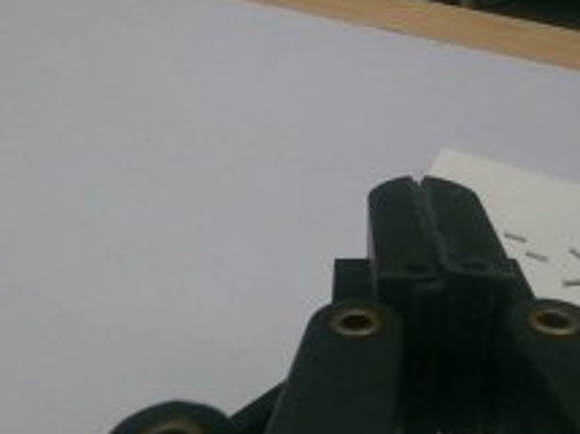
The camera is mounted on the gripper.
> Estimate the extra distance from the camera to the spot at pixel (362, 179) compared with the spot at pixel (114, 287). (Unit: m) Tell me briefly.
Around 0.040 m deeper.
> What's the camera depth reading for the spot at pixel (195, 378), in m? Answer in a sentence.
I'd estimate 0.202 m.
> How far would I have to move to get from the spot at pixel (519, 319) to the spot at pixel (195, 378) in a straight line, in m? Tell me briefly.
approx 0.150 m
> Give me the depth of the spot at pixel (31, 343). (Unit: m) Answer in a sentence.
Its depth is about 0.214 m.
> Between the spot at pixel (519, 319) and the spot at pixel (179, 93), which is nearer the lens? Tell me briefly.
Should be the spot at pixel (519, 319).
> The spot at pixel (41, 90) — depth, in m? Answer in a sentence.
Its depth is about 0.331 m.
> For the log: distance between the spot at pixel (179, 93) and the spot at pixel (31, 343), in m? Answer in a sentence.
My estimate is 0.161 m.
